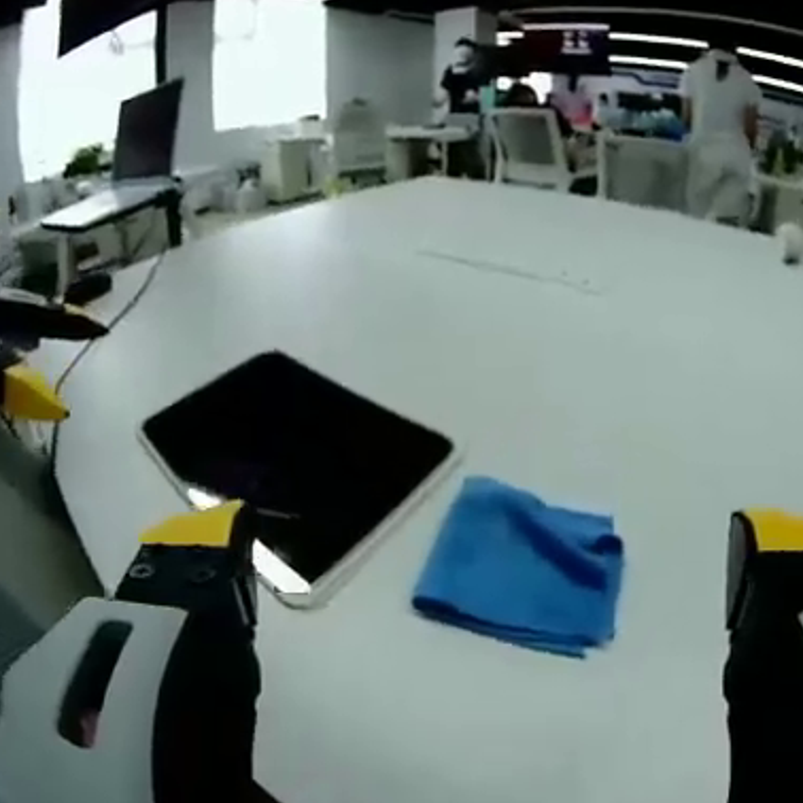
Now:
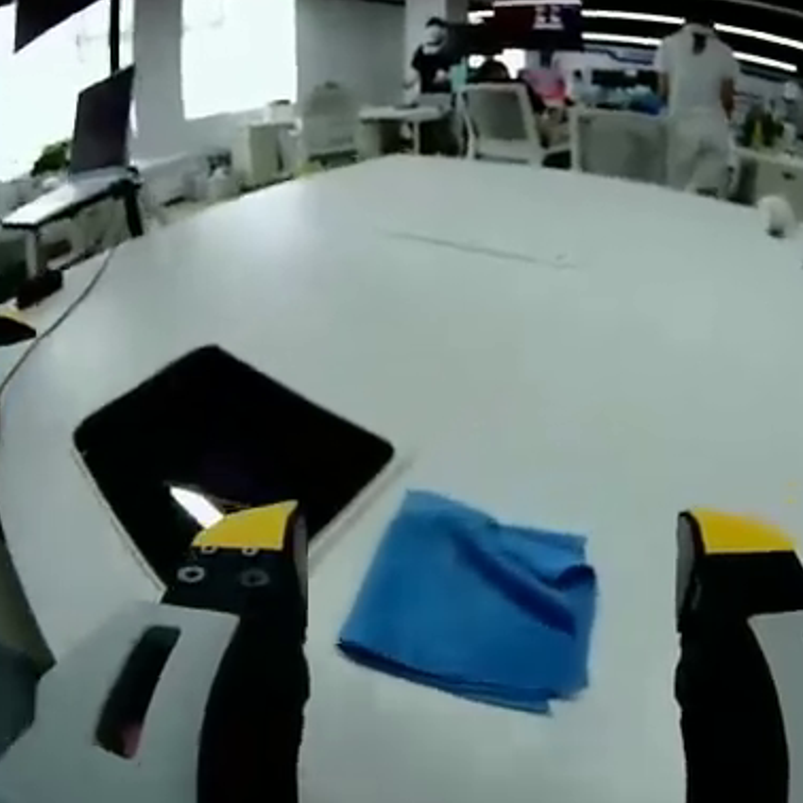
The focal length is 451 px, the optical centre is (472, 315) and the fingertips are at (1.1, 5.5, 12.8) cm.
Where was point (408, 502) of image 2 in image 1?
[467, 486]
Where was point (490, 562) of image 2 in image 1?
[539, 533]
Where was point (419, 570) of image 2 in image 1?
[479, 540]
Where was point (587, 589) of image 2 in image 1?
[615, 558]
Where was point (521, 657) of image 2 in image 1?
[562, 610]
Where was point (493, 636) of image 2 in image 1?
[540, 593]
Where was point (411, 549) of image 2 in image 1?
[471, 523]
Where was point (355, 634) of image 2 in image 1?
[427, 591]
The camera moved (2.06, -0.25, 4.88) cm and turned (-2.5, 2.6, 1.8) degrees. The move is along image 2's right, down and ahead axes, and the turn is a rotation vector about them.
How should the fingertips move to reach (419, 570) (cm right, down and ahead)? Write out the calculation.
Match in image 1: (479, 540)
Lens distortion: too large to triangulate
Estimated depth ≈ 17.6 cm
Right of the camera ≈ -2.4 cm
Down from the camera ≈ 11.3 cm
Offset = (right, down, depth) - fingertips = (-2.4, 11.3, 17.6) - (1.1, 5.5, 12.8) = (-3.5, 5.8, 4.8) cm
Between the fingers? no
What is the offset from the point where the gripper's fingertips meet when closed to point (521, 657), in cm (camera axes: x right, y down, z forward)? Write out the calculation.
Match in image 1: (562, 610)
Lens distortion: too large to triangulate
Estimated depth ≈ 14.2 cm
Right of the camera ≈ 2.0 cm
Down from the camera ≈ 13.8 cm
Offset = (right, down, depth) - fingertips = (2.0, 13.8, 14.2) - (1.1, 5.5, 12.8) = (0.9, 8.3, 1.4) cm
Between the fingers? no
